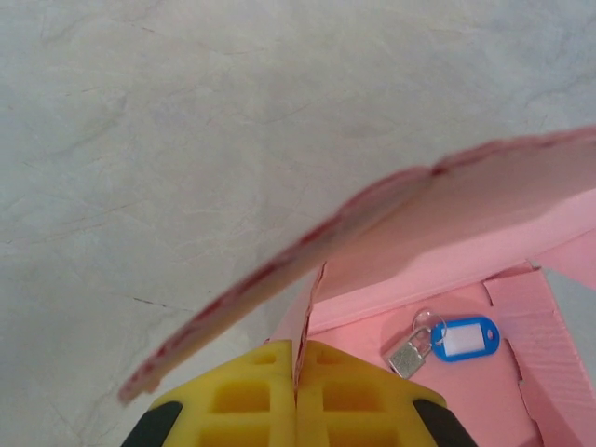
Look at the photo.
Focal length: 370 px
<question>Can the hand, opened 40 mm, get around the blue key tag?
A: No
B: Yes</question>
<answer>B</answer>
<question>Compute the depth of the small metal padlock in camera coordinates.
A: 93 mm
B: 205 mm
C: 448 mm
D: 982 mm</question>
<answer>B</answer>
